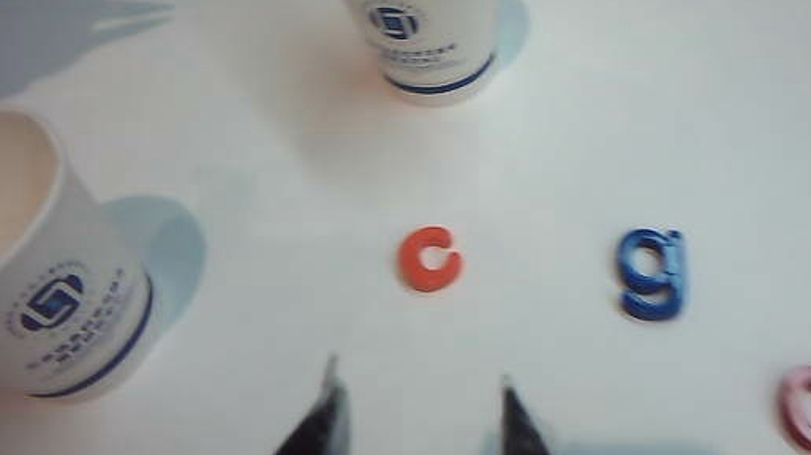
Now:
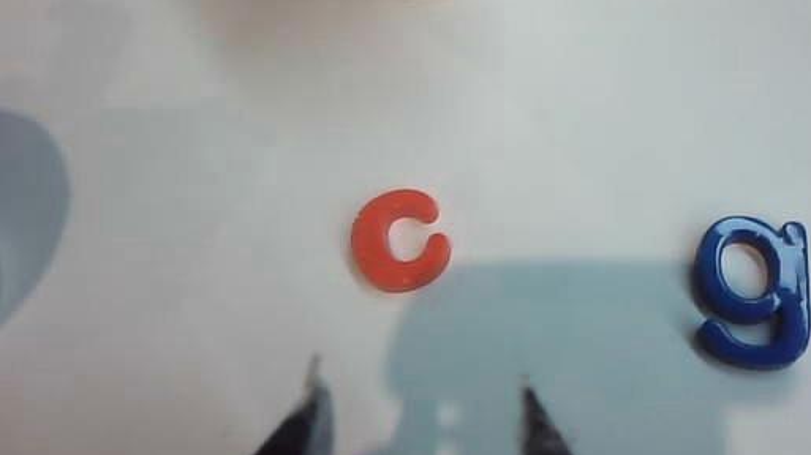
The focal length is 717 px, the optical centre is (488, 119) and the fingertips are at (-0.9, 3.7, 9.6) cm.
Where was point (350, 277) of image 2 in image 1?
[397, 285]
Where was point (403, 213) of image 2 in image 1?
[430, 242]
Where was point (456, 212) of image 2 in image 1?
[465, 239]
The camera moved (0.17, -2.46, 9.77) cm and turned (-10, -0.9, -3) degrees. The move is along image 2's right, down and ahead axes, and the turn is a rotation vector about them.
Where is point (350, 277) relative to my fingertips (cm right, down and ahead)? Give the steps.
Same point in image 1: (397, 285)
Lens distortion: small
Without the rotation = (397, 285) rotated by (10, 0.9, 3) degrees = (405, 152)
Disparity in y = 152 − 277 = -125 px
Pixels from centre = 152 − 119 = 33 px
Depth = (focal length × move down − pixels from centre × move ahead) ÷ disparity = (717 × (-2.46) − 33 × 9.77) ÷ (-125) = (-1763.82 − 322.41) ÷ (-125) = -2086.23 ÷ (-125) = 16.7 cm
Right of the camera = (x − centre x) × depth ÷ focal length = (350 − 488) × 16.7 ÷ 717 = -3.2 cm
Down from the camera = (y − centre y) × depth ÷ focal length = (277 − 119) × 16.7 ÷ 717 = 3.7 cm
From the fingertips = (right, down, depth) − fingertips = (-3.2, 3.7, 16.7) − (-0.9, 3.7, 9.6) = (-2.3, 0.0, 7.1) cm
Between the fingers? no
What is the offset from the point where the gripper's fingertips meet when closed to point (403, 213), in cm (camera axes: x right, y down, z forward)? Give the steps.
Same point in image 1: (430, 242)
Lens distortion: small
Without the rotation = (430, 242) rotated by (10, 0.9, 3) degrees = (439, 113)
Disparity in y = 113 − 213 = -100 px
Pixels from centre = 113 − 119 = -6 px
Depth = (focal length × move down − pixels from centre × move ahead) ÷ disparity = (717 × (-2.46) − (-6) × 9.77) ÷ (-100) = (-1763.82 − (-58.62)) ÷ (-100) = -1705.2 ÷ (-100) = 17.1 cm
Right of the camera = (x − centre x) × depth ÷ focal length = (403 − 488) × 17.1 ÷ 717 = -2.0 cm
Down from the camera = (y − centre y) × depth ÷ focal length = (213 − 119) × 17.1 ÷ 717 = 2.2 cm
From the fingertips = (right, down, depth) − fingertips = (-2.0, 2.2, 17.1) − (-0.9, 3.7, 9.6) = (-1.1, -1.5, 7.5) cm
Between the fingers? no
